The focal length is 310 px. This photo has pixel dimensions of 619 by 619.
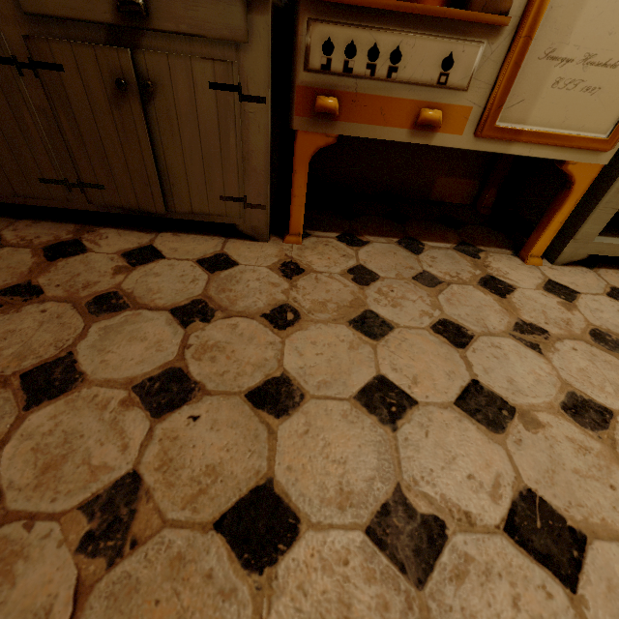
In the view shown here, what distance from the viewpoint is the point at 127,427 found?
0.69 m

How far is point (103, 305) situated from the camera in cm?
96

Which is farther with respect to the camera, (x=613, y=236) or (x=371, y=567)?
(x=613, y=236)

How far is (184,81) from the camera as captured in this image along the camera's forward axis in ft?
3.11

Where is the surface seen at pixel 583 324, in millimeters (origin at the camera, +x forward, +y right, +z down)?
(1128, 999, 55)

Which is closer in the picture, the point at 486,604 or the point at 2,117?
the point at 486,604

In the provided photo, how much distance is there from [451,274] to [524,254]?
0.43 meters

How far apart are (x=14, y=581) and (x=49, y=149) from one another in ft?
4.04

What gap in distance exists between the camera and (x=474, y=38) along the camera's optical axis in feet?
2.95

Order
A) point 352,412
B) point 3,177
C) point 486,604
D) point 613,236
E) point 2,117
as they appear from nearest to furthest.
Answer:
point 486,604 < point 352,412 < point 2,117 < point 3,177 < point 613,236

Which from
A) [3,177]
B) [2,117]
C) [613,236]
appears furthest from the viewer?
[613,236]

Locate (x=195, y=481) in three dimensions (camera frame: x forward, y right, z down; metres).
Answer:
(0.63, -0.23, 0.35)

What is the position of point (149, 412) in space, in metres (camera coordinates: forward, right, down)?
(0.72, -0.37, 0.24)

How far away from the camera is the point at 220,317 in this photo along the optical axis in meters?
0.97

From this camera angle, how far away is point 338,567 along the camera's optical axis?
1.80ft

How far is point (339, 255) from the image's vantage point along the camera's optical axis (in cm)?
131

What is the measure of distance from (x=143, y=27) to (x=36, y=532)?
122 centimetres

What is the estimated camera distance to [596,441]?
78cm

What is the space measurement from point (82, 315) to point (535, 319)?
151 cm

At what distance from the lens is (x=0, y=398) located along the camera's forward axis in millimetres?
711

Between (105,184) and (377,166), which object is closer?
(105,184)

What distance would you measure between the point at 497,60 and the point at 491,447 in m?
1.11

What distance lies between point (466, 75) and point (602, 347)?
99cm
